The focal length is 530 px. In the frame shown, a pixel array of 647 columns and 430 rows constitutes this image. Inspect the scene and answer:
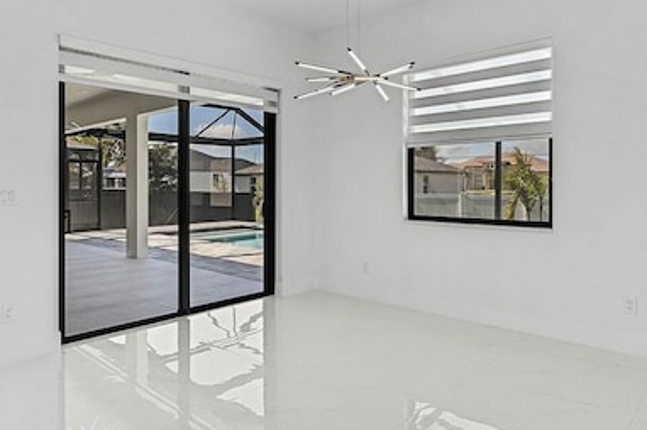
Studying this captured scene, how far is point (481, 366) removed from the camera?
149 inches

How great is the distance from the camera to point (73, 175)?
410cm

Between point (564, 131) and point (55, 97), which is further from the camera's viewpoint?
point (564, 131)

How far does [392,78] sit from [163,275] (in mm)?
3044

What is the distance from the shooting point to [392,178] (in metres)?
5.41

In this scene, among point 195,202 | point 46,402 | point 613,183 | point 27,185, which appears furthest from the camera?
point 195,202

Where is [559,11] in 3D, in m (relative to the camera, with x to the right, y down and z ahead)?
(1.82, -1.60, 4.34)

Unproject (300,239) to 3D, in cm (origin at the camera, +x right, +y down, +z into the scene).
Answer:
(-27, 27, 590)

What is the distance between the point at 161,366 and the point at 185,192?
69.5 inches

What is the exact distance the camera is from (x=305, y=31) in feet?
19.3

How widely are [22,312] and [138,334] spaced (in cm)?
96

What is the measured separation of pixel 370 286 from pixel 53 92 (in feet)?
11.7

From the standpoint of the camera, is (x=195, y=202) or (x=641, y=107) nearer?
(x=641, y=107)

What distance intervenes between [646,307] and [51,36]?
15.4 feet

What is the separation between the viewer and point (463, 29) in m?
4.87

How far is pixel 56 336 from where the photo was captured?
3.73 metres

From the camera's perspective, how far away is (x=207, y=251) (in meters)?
5.30

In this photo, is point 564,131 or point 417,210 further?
point 417,210

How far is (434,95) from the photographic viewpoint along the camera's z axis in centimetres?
512

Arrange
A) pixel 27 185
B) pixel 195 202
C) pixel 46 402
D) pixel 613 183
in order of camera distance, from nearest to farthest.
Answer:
1. pixel 46 402
2. pixel 27 185
3. pixel 613 183
4. pixel 195 202

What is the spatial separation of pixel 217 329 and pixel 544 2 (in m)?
3.75

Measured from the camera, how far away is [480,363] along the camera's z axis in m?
3.85

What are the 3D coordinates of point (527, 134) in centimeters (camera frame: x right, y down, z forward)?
(164, -67, 457)
